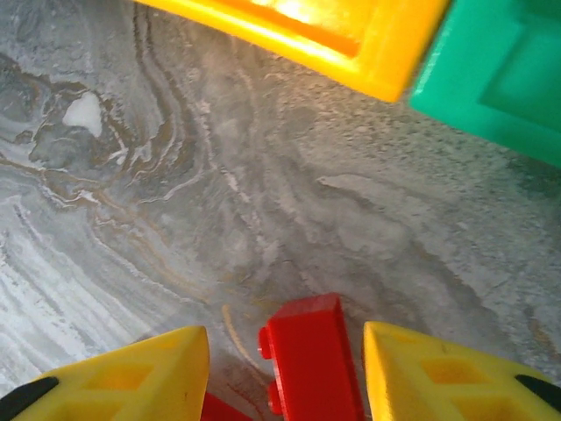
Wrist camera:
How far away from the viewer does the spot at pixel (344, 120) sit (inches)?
5.0 inches

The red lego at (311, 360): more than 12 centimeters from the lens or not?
No

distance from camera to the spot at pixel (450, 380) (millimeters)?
72 millimeters

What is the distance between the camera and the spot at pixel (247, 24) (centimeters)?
10.2 centimeters

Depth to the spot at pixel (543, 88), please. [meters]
0.077 meters

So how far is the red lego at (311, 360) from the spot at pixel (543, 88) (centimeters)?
8.7 centimeters

